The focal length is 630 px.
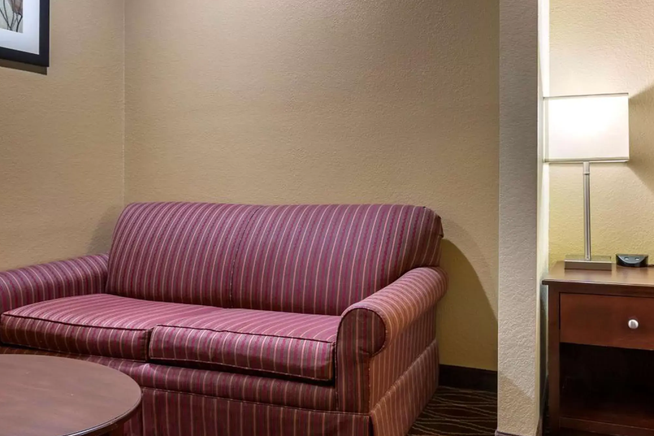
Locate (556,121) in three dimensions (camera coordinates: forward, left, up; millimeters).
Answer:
(2421, -888, 376)

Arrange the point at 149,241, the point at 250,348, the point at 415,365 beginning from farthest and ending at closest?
the point at 149,241 → the point at 415,365 → the point at 250,348

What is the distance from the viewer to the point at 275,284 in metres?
2.70

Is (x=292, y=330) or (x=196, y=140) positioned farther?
(x=196, y=140)

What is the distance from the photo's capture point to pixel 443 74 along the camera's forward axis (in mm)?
2831

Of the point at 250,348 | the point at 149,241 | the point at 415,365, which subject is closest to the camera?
the point at 250,348

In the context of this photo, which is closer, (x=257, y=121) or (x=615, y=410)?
(x=615, y=410)

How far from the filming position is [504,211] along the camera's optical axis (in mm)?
2132

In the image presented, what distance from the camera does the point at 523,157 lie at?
82.4 inches

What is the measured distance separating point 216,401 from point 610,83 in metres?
2.10

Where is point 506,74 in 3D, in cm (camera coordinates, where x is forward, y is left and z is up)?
(211, -61, 49)

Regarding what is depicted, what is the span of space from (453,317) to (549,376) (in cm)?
70

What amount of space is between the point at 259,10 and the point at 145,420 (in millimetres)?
2003

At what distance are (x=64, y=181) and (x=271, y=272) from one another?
47.9 inches

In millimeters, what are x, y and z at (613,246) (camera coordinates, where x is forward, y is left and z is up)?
(2761, -1257, -126)

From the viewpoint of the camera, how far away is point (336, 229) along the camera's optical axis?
8.92ft

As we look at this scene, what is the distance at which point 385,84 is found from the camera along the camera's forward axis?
2.93 m

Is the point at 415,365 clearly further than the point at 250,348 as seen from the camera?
Yes

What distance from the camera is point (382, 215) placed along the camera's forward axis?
269cm

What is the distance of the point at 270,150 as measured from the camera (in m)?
3.16

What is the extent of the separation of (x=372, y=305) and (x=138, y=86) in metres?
2.16

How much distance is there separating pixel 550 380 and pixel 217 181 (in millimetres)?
1872

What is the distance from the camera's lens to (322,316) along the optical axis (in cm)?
251
